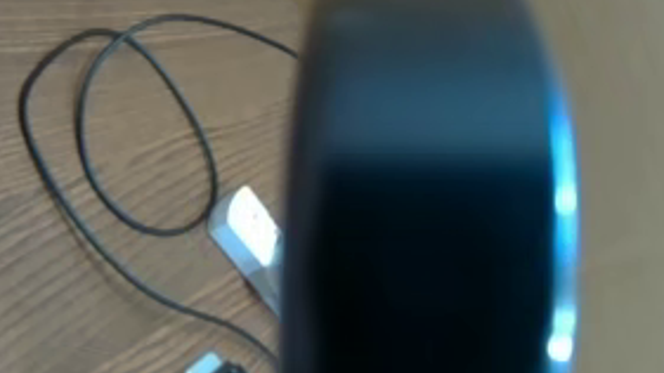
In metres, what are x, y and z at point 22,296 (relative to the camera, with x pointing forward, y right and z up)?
(0.457, -0.185, -0.066)

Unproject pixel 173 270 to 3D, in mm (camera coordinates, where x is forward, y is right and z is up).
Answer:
(588, -121, -65)

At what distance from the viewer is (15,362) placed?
17.05 inches

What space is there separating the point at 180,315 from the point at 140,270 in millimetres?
47

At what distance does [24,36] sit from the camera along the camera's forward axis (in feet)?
1.797

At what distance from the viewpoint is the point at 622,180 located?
3.007 feet

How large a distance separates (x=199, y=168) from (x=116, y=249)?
14.5cm

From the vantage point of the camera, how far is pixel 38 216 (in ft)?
1.616

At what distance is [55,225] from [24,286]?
54 millimetres

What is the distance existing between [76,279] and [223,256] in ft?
0.559

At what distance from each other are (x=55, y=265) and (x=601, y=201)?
0.671 meters

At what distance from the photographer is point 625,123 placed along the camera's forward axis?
90.1 cm

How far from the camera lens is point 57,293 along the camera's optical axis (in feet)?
1.576

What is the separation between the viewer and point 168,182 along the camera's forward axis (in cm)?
62.5

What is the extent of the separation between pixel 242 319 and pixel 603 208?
0.506 meters

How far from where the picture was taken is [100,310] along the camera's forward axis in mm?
507

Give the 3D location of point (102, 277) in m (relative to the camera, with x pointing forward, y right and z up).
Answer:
(0.521, -0.156, -0.063)

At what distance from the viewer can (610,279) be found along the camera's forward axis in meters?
0.947
